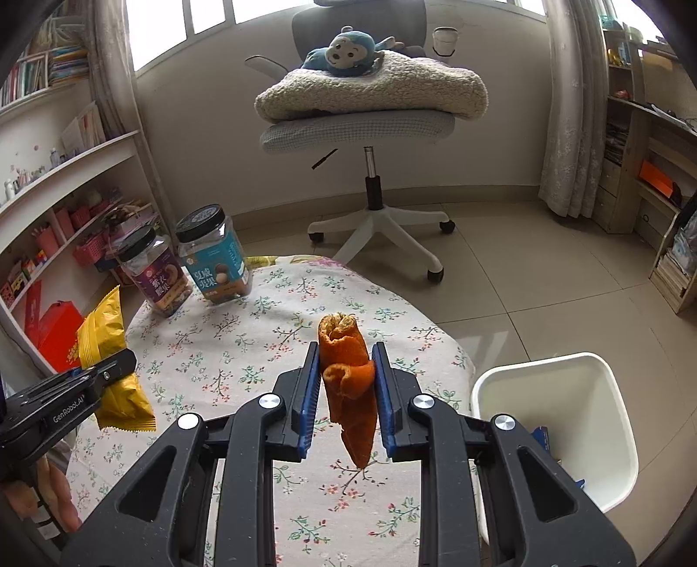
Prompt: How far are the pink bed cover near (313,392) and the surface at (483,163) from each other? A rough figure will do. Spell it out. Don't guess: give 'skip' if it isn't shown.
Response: skip

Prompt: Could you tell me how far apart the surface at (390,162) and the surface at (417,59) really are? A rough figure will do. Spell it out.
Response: Sixty-five centimetres.

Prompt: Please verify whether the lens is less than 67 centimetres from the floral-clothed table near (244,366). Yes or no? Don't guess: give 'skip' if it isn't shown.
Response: Yes.

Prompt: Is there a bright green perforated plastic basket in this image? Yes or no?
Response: No.

